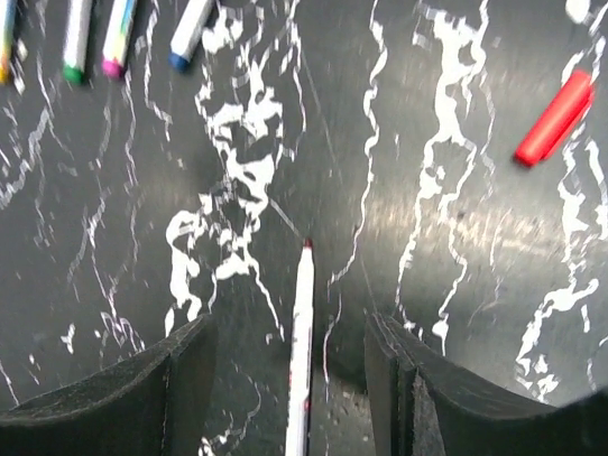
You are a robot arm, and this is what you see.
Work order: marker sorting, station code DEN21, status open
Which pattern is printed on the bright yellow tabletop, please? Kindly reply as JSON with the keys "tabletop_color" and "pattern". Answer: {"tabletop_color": "black, not bright yellow", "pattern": "white marble-like veins and specks"}
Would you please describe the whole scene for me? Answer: A black surface with white marble-like veins is seen from above, with two dark gripper fingers at the bottom edge. A white pen with a red tip lies between the fingers, and a red cylindrical piece rests at the upper right. Several pens with differently coloured ends are partly visible at the upper left.
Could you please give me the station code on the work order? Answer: The station code is DEN21.
From the wrist camera view, how far is the red pen located at 300,370 from the fingertips (centimetres)? Answer: Roughly 8.0 cm
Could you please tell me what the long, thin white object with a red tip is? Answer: A marker pen
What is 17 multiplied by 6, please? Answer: 102
